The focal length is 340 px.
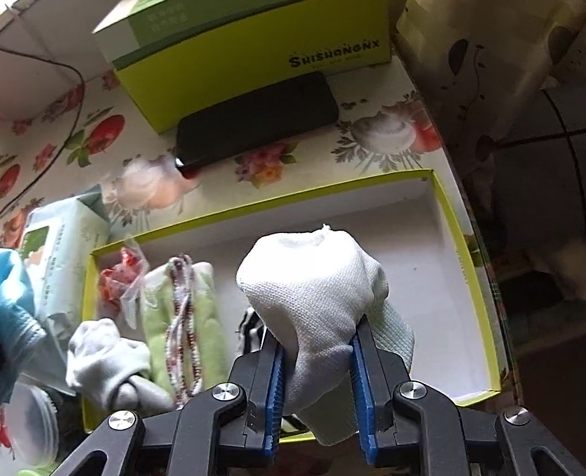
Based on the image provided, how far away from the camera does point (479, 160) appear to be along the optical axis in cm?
36.4

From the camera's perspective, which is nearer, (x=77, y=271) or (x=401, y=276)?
(x=401, y=276)

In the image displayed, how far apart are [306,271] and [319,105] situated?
23.7 centimetres

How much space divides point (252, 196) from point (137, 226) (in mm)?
118

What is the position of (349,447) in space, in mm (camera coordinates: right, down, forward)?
(34, 132, 186)

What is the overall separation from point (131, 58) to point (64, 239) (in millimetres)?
175

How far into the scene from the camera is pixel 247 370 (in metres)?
0.091

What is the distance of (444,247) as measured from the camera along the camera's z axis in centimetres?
21.8

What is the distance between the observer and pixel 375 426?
2.73 inches

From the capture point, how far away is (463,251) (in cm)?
19.1

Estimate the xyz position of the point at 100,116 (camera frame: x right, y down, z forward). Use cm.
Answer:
(-28.1, -17.3, 41.7)

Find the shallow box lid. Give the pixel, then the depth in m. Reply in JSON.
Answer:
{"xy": [432, 181], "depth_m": 0.217}

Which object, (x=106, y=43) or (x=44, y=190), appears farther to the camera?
(x=44, y=190)

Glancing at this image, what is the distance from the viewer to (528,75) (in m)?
0.258

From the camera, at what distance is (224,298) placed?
0.246 meters

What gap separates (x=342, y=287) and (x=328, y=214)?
0.149 m

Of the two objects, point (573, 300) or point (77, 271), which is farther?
point (573, 300)

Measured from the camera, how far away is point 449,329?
19.6 centimetres
